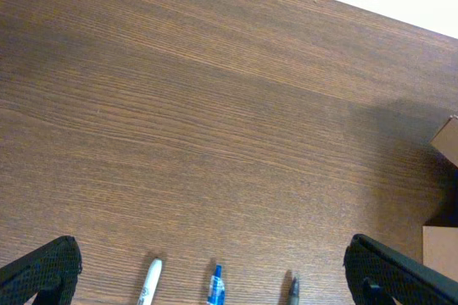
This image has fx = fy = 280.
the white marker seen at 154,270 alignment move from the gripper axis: 6cm to the left, 13cm down
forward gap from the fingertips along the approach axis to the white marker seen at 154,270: 10cm
